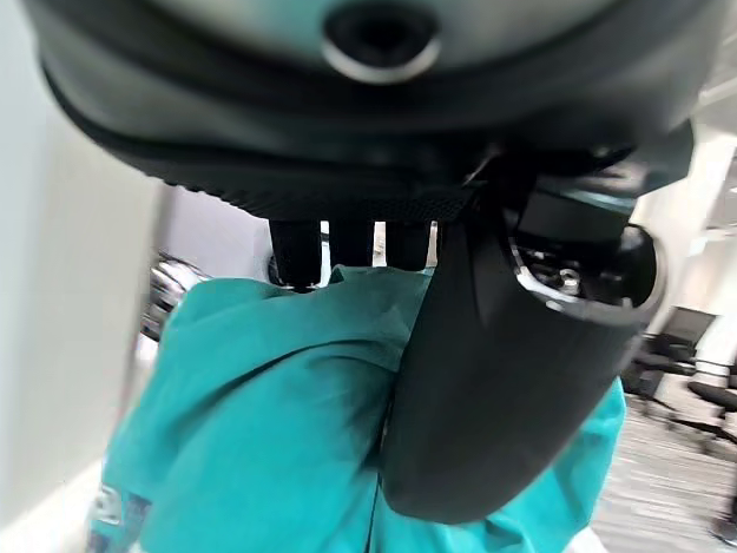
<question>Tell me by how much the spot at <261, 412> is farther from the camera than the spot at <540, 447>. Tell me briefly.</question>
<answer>Depth difference is 0.022 metres.</answer>
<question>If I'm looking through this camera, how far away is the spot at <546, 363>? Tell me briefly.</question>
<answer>Estimated at 0.060 metres.</answer>
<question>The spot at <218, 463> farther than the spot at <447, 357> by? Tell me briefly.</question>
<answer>The spot at <218, 463> is 0.023 metres farther back.</answer>
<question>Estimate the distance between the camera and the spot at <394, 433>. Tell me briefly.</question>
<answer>0.087 metres from the camera.</answer>
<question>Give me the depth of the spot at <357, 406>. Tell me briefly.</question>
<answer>It's 0.094 metres away.</answer>
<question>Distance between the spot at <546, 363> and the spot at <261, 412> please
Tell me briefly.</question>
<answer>I get 0.070 metres.</answer>
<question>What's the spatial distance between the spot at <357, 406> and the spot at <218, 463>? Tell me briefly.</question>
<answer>Roughly 0.038 metres.</answer>
